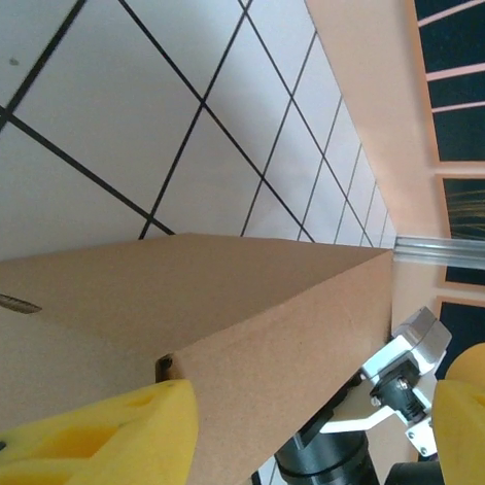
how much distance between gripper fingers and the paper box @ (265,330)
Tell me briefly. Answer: From the end effector fingertips to the paper box @ (265,330) it is 3.5 cm.
